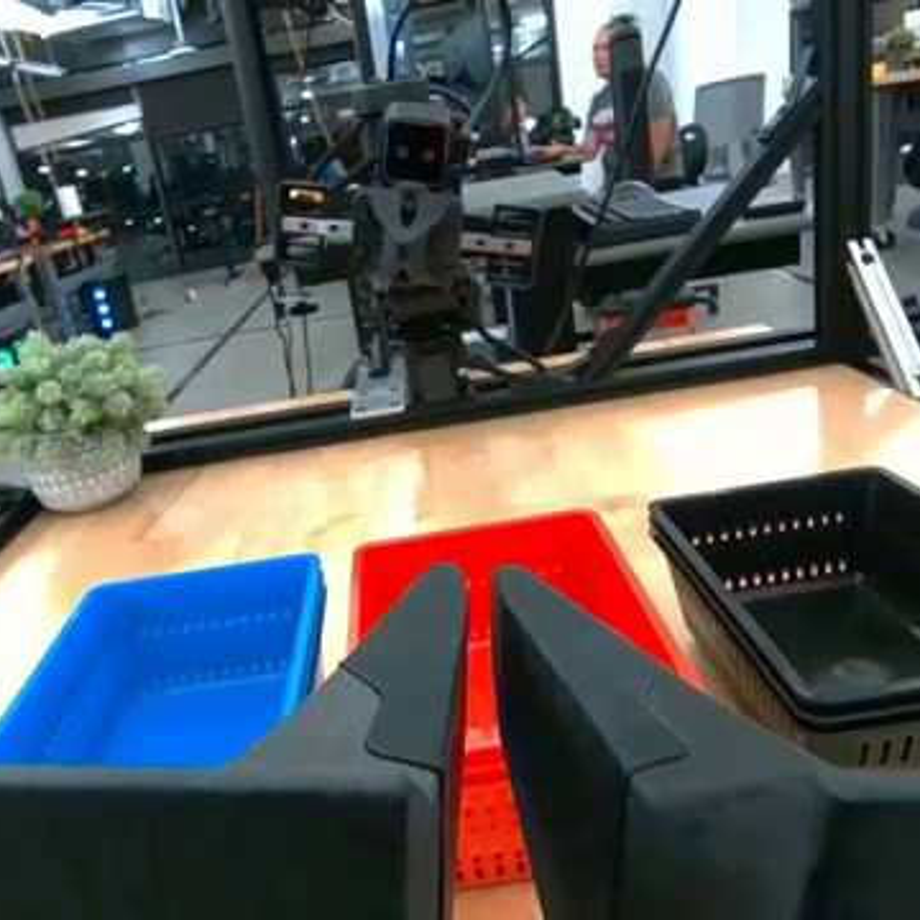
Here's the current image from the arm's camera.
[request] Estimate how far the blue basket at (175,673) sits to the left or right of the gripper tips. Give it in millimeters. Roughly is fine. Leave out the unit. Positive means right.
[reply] -119
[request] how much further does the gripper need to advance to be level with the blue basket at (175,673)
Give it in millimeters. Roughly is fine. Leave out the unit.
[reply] 249
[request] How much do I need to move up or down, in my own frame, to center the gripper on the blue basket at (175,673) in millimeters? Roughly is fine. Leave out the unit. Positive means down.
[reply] 178
